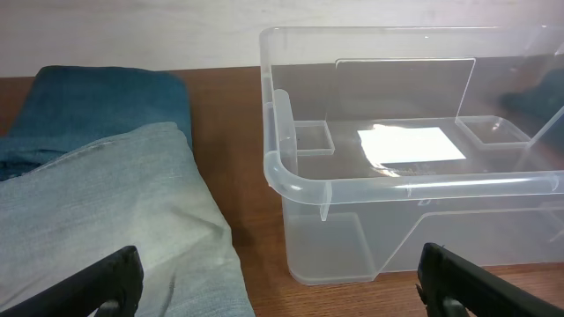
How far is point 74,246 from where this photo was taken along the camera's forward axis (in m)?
0.23

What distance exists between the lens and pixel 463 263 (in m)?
0.08

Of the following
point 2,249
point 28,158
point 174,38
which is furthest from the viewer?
point 174,38

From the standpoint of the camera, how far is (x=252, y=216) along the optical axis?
11.85 inches

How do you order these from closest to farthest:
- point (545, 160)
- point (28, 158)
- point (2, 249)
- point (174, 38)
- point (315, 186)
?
point (315, 186) → point (2, 249) → point (28, 158) → point (545, 160) → point (174, 38)

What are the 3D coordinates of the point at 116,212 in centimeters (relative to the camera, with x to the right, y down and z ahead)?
(-14.7, 4.7, 25.1)

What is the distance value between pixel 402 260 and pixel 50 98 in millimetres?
425

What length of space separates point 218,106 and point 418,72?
0.30m

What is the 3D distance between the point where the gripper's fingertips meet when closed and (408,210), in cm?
11.6

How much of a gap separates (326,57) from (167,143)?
0.22 metres

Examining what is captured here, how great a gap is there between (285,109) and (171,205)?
136 millimetres

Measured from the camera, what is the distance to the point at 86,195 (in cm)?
25.7

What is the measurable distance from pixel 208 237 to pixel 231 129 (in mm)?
210

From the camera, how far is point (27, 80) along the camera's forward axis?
551mm

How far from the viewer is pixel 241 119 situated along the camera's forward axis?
44.0cm

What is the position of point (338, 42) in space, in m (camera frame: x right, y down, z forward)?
(0.069, -0.146, 0.358)

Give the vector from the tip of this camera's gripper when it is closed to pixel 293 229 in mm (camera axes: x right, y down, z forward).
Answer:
(8, 14, 99)

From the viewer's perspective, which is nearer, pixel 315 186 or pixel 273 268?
pixel 315 186

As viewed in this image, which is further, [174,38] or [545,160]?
[174,38]

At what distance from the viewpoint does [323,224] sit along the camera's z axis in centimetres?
18.7

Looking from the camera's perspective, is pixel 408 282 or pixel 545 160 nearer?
pixel 408 282

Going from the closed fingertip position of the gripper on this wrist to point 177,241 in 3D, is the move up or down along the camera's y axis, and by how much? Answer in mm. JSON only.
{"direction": "down", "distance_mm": 36}

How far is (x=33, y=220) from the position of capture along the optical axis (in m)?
0.24

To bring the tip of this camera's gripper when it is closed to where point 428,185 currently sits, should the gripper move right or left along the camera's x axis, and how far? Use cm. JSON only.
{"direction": "right", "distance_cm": 7.9}

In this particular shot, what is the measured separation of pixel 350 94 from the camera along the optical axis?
400 mm

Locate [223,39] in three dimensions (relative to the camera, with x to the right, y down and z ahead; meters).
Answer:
(-0.116, -0.231, 0.548)

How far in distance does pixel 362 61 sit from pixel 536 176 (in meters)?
0.26
